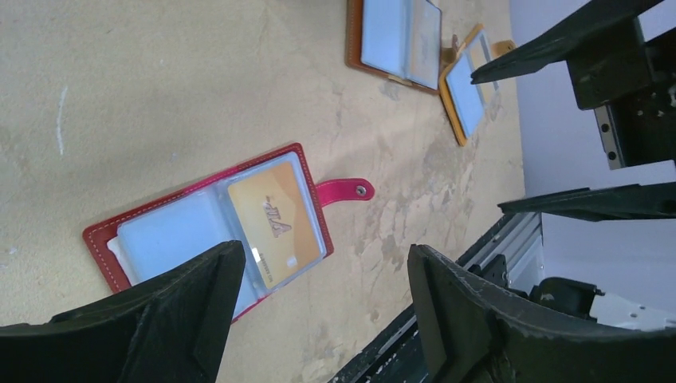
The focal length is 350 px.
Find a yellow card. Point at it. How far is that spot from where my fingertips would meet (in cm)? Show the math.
Where the fingertips would meet: at (325, 250), depth ≈ 14.8 cm
Yellow card: at (266, 195), depth ≈ 25.5 cm
Ahead = object depth − fingertip depth = 25.5 − 14.8 = 10.7 cm
Right of the fingertips ≈ -4.9 cm
Down from the fingertips ≈ -2.2 cm
Distance = √(ahead² + right² + down²) = √(10.7² + (-4.9)² + (-2.2)²) = 12.0 cm
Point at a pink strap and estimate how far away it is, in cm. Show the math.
Pixel: (348, 189)
Opposite edges: (318, 194), (373, 186)
Apparent size = √((373 − 318)² + (194 − 186)²) = 56 px
Physical size ≈ 5.0 cm
Depth = focal length × physical size / apparent size = 350 × 5.0 / 56 = 31.2 cm
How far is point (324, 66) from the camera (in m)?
0.30
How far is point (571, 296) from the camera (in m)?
0.42
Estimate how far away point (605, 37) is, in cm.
20.2
